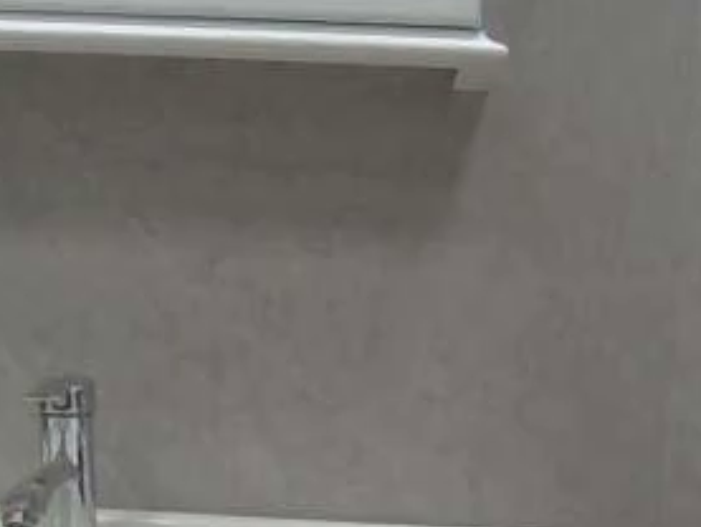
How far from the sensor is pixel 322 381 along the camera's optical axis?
835mm

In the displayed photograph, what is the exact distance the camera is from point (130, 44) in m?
0.73

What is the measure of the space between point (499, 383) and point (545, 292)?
8.5 cm

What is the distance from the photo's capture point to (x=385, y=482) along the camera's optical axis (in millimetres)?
833

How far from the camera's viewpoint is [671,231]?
82.6cm

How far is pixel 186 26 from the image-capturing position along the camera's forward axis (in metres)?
0.73

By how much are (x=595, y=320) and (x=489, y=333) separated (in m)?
0.09

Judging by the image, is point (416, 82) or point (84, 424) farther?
point (416, 82)

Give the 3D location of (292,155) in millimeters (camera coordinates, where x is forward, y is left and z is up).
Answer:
(836, 48, 87)

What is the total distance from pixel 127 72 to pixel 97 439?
1.011ft

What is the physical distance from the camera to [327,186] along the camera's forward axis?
32.88 inches

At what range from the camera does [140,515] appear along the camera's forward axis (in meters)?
0.82

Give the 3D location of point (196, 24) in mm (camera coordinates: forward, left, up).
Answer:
(735, 110, 169)

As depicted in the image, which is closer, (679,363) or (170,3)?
(170,3)

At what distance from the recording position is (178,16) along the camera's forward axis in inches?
28.93

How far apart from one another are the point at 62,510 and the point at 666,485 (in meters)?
0.50

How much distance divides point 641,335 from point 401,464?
23.1cm

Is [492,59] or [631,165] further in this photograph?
[631,165]

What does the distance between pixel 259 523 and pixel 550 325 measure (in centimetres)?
29.7

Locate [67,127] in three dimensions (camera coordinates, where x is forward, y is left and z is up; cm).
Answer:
(84.3, 23.5, 11.0)

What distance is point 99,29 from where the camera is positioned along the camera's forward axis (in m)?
0.73
